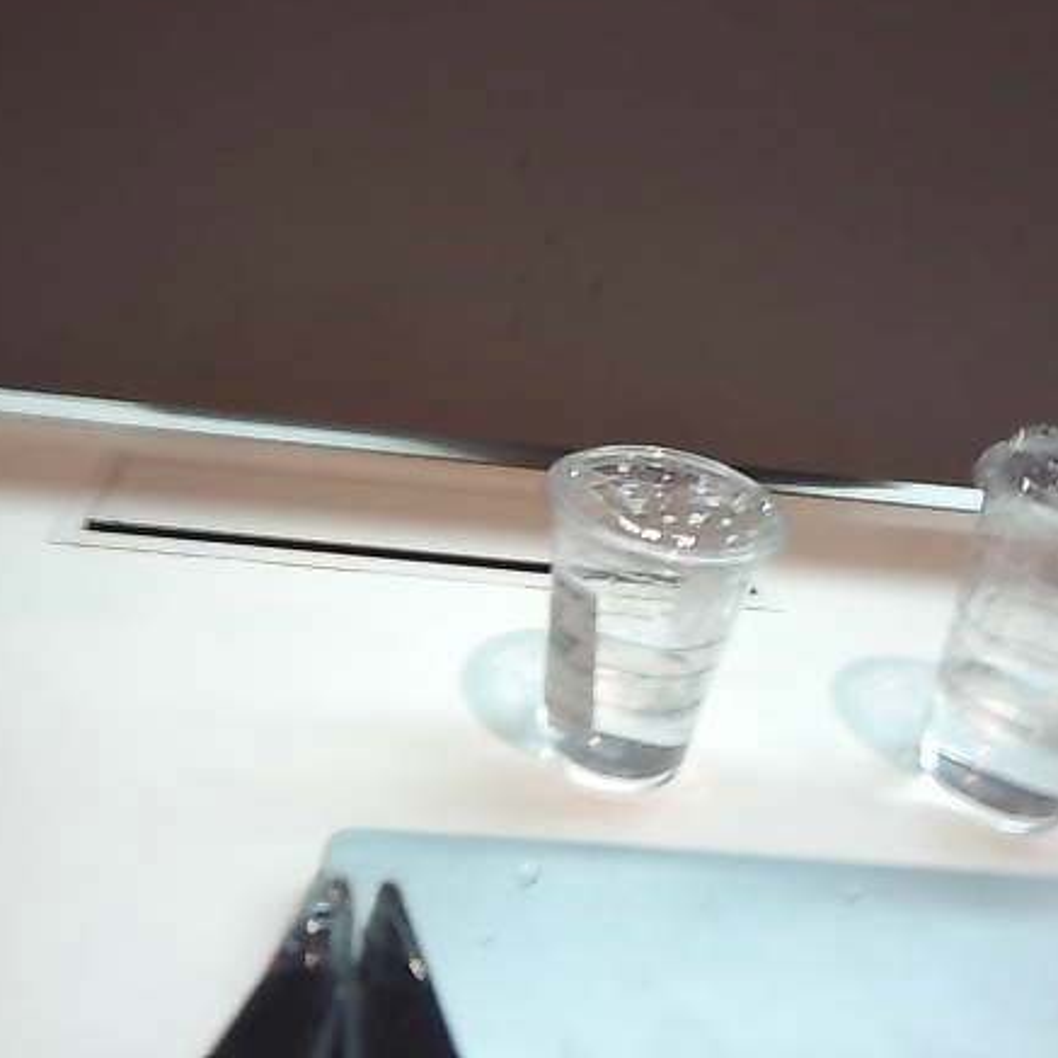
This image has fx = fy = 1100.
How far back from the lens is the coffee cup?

42cm

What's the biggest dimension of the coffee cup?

14cm

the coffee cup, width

7cm

